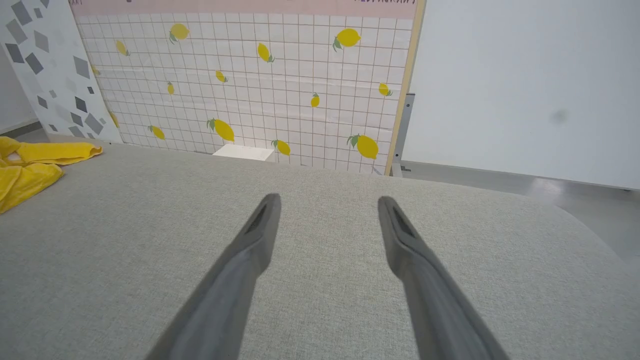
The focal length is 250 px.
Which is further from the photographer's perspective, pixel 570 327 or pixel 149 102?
pixel 149 102

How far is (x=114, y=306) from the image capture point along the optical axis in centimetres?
22.0

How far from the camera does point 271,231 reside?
0.309 ft

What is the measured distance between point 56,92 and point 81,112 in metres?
0.140

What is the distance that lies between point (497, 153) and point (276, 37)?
38.66 inches

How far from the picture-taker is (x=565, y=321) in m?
0.231

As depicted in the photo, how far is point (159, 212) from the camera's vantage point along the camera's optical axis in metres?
0.326

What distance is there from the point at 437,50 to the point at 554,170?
0.720 m

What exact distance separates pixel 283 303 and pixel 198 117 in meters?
0.993

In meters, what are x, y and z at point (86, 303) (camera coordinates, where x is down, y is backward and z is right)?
(0.117, -0.222, -0.220)

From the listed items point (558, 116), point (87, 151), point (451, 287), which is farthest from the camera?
point (558, 116)

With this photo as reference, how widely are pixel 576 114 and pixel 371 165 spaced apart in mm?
793

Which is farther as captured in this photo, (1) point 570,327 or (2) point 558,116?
(2) point 558,116

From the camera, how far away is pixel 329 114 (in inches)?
35.30

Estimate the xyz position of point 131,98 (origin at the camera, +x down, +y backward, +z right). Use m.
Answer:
(-0.348, -1.034, -0.810)

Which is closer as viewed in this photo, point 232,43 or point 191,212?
point 191,212

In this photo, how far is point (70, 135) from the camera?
3.960ft

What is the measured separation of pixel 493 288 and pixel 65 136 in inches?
70.56

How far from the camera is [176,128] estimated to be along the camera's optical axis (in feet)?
3.508

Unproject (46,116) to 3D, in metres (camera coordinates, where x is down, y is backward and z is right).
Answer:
(-0.326, -1.198, -1.413)

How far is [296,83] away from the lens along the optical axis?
0.866 meters

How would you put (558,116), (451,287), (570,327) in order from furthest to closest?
(558,116) → (570,327) → (451,287)

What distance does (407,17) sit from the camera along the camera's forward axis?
707 mm
